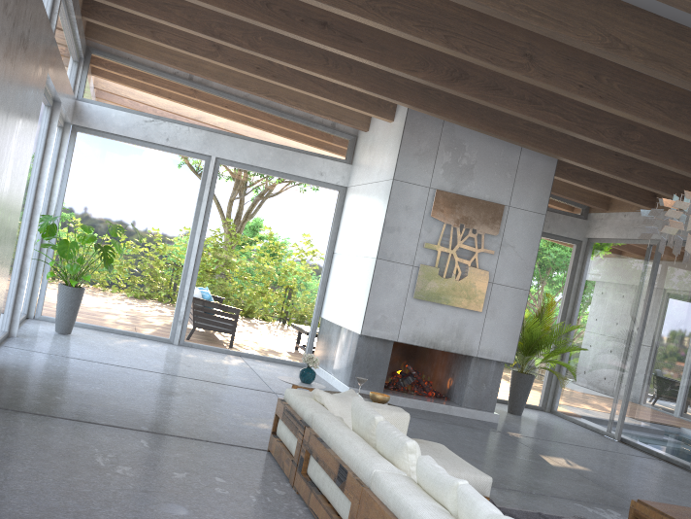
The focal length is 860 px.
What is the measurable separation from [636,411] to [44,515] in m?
9.22

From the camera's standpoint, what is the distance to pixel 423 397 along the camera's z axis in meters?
11.0

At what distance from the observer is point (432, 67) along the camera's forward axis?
864 cm

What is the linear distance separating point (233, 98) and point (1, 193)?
6.15 m

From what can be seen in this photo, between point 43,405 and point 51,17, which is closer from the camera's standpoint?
point 43,405

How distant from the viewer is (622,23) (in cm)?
652

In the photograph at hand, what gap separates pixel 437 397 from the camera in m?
11.4

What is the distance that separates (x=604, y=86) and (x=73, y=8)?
5276 mm

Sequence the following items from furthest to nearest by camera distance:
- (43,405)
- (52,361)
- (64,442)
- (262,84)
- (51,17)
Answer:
(262,84) > (52,361) > (51,17) > (43,405) > (64,442)

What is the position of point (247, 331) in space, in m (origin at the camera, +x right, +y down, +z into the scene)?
(-1.40, 1.04, 12.23)

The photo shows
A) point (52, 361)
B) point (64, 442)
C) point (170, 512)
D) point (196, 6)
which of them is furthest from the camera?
point (196, 6)

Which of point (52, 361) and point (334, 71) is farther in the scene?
point (334, 71)

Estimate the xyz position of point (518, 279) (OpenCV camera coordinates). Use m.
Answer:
(2.16, 0.25, 10.92)

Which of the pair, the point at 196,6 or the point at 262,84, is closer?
the point at 196,6

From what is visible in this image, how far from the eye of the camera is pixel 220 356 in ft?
38.4

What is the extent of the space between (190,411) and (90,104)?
18.8ft

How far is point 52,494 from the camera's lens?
4.41 m

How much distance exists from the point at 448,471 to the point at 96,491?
245 centimetres

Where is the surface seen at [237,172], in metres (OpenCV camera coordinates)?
(-1.53, -1.22, 12.11)

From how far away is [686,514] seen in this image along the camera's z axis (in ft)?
19.0

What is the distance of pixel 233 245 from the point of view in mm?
12129

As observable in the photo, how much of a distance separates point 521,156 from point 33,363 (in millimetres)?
6298

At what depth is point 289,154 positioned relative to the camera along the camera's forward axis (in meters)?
12.2
